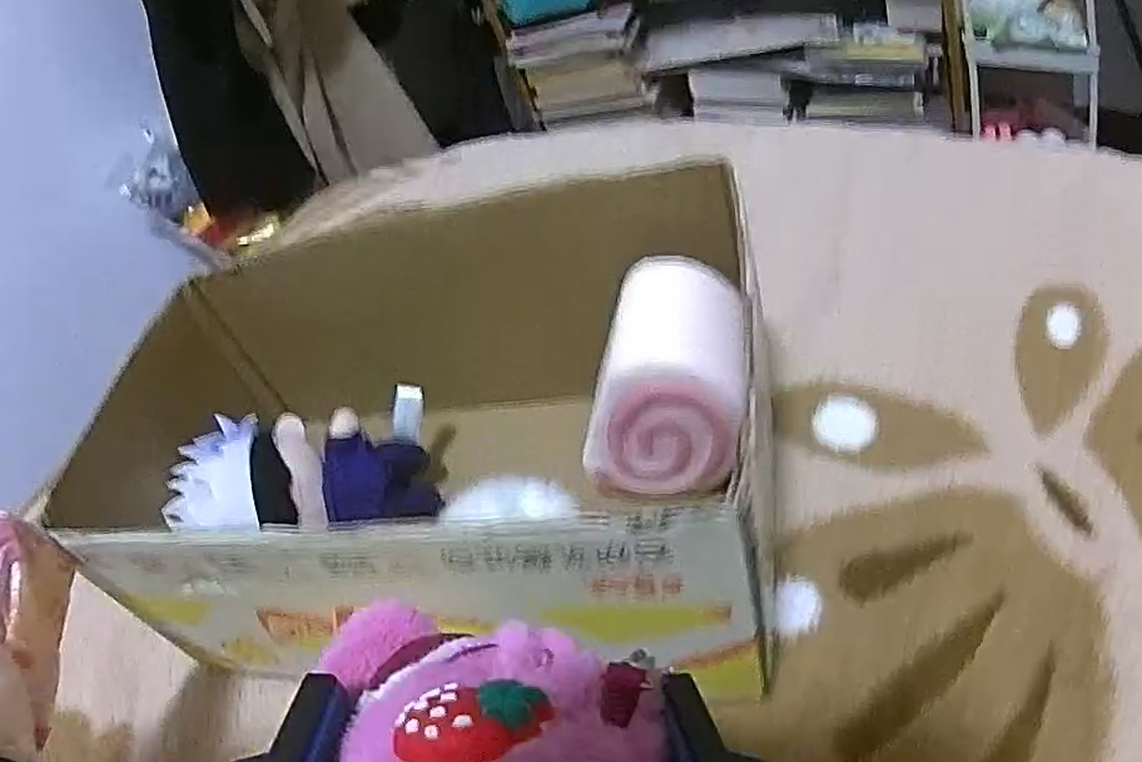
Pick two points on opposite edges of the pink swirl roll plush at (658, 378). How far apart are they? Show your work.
True span ≈ 4.9 cm
Edge pixels: (600, 367), (750, 397)
Span in pixels = √((750 − 600)² + (397 − 367)²) = 153 px
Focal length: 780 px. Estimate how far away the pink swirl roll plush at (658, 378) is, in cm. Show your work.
Distance from the camera = focal length × true span / span in pixels = 780 × 4.9 / 153 = 25.0 cm
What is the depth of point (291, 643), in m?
0.267
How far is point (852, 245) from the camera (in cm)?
36.1
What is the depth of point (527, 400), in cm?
35.0
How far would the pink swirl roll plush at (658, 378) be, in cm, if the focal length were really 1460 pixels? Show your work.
Distance from the camera = focal length × true span / span in pixels = 1460 × 4.9 / 153 = 46.8 cm
